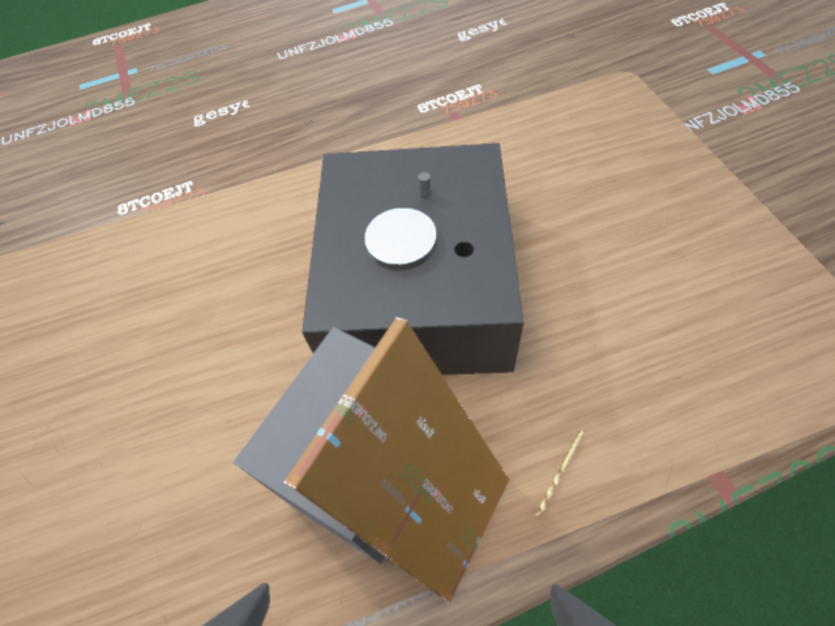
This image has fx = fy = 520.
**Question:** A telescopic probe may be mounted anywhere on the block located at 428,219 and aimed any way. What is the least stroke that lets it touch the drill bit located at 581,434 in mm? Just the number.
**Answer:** 49

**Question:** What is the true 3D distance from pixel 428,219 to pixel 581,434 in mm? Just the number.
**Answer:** 146

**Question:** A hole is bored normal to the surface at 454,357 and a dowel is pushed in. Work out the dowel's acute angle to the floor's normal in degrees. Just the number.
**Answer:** 90

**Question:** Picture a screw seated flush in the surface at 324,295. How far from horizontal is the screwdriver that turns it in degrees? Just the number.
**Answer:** 90

